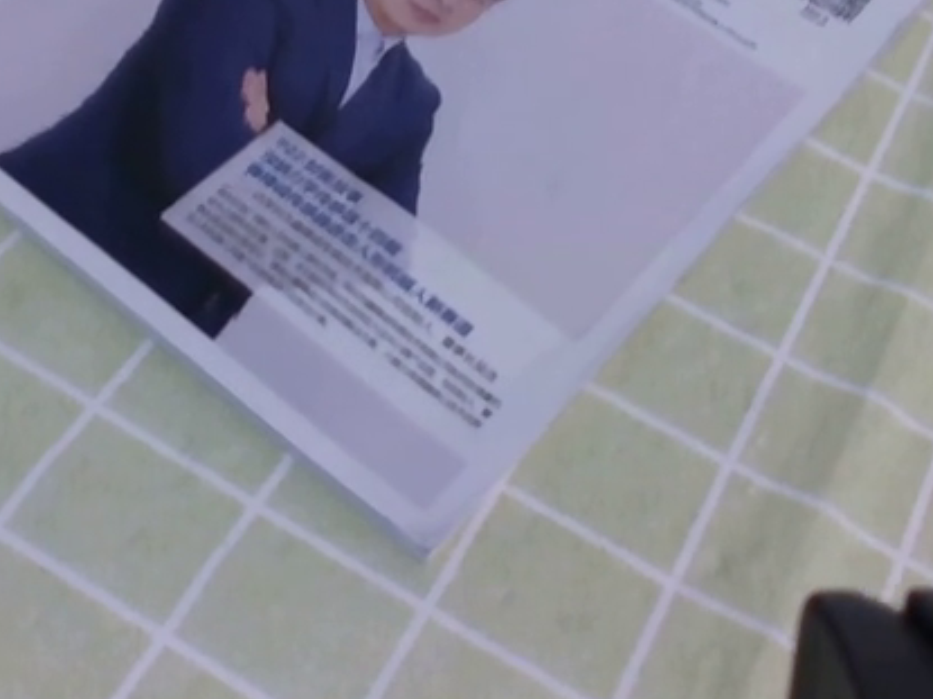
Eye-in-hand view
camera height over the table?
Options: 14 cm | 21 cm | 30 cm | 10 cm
30 cm
